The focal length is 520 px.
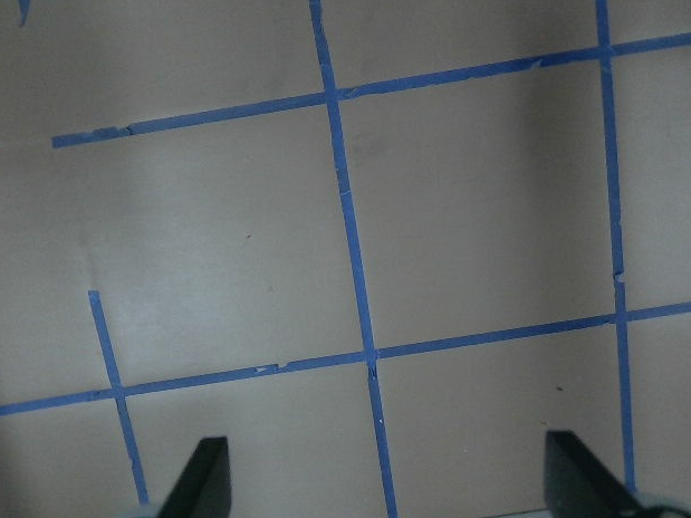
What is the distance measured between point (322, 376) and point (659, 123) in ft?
1.253

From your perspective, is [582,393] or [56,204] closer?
[56,204]

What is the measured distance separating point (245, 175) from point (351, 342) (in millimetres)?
183

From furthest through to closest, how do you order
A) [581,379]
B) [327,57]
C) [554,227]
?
[581,379] > [554,227] > [327,57]

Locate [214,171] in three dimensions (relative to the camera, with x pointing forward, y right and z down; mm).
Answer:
(461, -116, -78)

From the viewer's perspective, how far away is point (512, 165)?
462 mm

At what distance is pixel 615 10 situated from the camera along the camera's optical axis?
0.436 metres

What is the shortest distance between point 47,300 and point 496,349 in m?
0.426

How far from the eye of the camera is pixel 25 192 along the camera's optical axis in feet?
1.519

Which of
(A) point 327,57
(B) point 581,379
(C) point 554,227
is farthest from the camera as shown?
(B) point 581,379

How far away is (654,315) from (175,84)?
488 millimetres

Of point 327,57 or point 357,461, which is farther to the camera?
point 357,461

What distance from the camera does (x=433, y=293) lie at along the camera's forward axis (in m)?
0.486

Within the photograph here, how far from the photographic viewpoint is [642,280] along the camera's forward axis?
48.6 centimetres

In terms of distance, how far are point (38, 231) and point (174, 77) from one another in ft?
0.617

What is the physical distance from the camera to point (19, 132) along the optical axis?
1.485 ft

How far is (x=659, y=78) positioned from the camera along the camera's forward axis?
44.8 centimetres

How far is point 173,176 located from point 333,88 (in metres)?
0.161

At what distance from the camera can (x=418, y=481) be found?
0.527 m

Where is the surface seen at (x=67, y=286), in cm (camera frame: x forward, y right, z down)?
(48.0, -25.8, 2.5)

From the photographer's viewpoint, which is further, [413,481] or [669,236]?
[413,481]

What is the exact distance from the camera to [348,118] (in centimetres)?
45.3

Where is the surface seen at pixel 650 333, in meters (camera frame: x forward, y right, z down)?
(0.498, 0.293, 0.071)
